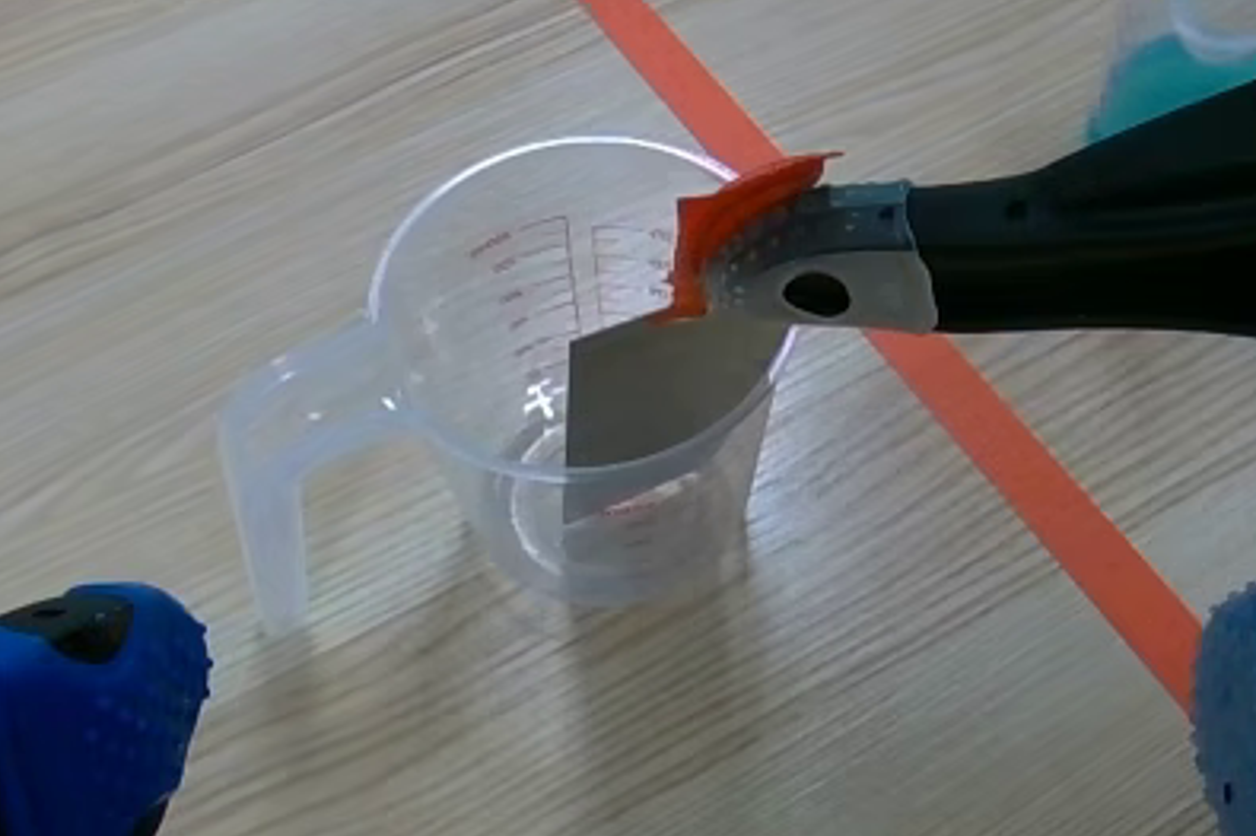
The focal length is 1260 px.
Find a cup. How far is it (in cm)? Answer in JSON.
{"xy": [538, 246], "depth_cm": 31.1}
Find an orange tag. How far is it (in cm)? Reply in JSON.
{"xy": [707, 220], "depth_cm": 20.5}
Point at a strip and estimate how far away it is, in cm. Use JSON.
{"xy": [1146, 611], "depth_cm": 32.3}
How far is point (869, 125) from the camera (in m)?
0.403
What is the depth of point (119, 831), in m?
0.098
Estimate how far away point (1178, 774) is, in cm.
30.4
